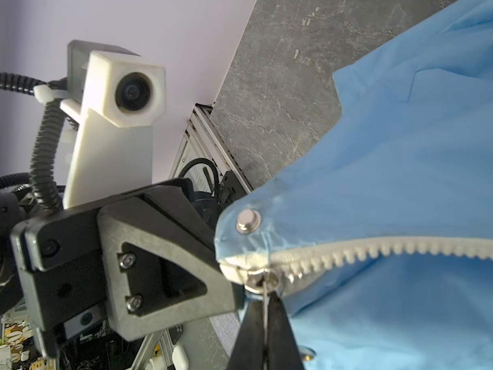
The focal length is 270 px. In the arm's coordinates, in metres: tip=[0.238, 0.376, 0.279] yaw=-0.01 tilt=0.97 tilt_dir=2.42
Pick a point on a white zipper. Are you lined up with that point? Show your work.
White zipper: at (296, 264)
Going straight down, the gripper lands at: (296, 299)
Gap right in the picture ≈ 0.011 m
Gap up in the picture ≈ 0.017 m
Picture right, in the arm's axes = (cos(yaw), sin(yaw)) = (cos(-0.01), sin(-0.01)) = (1.000, -0.010)
Picture up, in the arm's axes = (-sin(yaw), cos(yaw)) = (0.010, 1.000)
Move = gap right * picture right + gap up * picture up = 0.011 * (1.000, -0.010) + 0.017 * (0.010, 1.000) = (0.011, 0.017) m
Goal = tip + move = (0.238, 0.376) + (0.011, 0.017) = (0.249, 0.393) m
Distance to move = sqrt(0.011^2 + 0.017^2) = 0.02025 m
Lined up (within 0.02 m)? 0.02025 >= 0.02, so no
